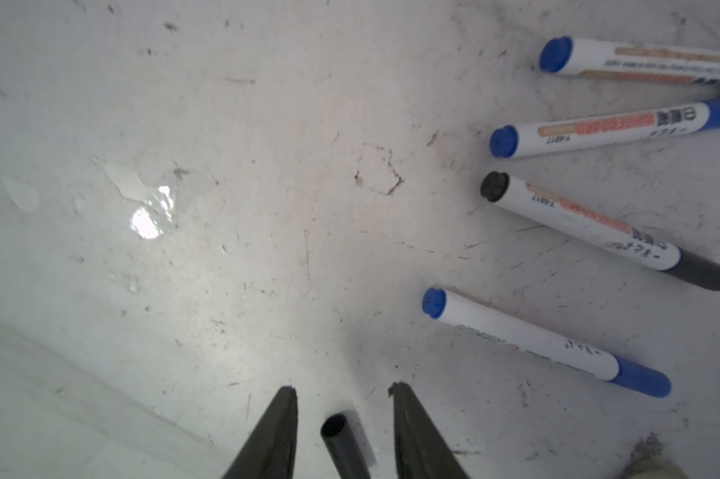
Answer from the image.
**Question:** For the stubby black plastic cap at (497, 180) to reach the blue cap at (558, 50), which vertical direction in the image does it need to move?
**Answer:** up

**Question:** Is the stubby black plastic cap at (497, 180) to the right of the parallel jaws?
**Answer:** Yep

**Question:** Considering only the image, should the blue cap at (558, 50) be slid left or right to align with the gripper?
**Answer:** left

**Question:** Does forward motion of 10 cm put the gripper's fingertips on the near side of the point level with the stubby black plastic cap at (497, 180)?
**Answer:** Nope

